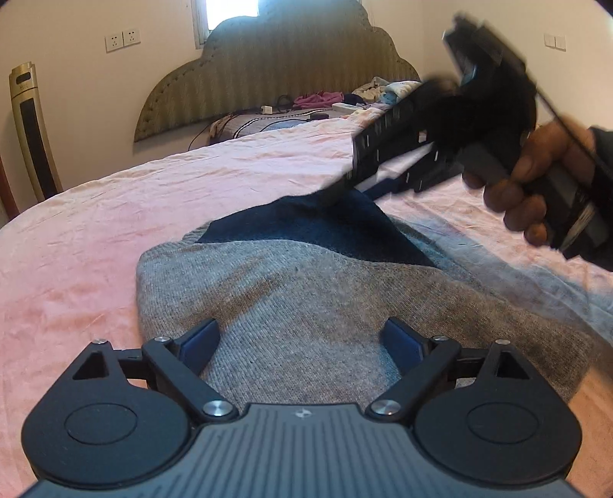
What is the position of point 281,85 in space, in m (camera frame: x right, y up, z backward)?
(-0.107, 0.923, -1.361)

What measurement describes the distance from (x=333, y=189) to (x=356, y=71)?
1.791 m

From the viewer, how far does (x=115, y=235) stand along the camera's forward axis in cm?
30.8

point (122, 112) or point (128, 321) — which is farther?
point (122, 112)

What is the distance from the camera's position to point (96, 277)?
238mm

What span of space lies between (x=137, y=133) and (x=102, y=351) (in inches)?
53.53

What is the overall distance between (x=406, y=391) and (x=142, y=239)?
0.314m

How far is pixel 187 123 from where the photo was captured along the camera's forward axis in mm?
1198

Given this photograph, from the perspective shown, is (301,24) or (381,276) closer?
(381,276)

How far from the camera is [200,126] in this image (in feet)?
4.142

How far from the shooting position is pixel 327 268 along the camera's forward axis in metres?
0.164

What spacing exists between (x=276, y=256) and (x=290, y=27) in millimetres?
1603

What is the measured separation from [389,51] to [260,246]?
2156mm

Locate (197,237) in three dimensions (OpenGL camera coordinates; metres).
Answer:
(-0.091, 0.016, -0.239)

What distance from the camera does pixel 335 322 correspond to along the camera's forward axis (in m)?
0.139

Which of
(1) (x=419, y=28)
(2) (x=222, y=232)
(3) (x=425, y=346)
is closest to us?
(3) (x=425, y=346)

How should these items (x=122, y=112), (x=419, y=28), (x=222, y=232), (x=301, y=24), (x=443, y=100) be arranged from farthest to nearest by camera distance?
(x=419, y=28) → (x=301, y=24) → (x=122, y=112) → (x=222, y=232) → (x=443, y=100)

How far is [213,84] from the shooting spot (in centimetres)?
116.9

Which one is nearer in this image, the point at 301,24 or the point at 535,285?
the point at 535,285

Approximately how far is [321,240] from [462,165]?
4.73 inches

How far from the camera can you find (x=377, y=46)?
1.549 m

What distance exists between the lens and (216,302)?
0.151m

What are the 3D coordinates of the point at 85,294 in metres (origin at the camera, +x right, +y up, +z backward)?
(-0.207, -0.037, -0.217)
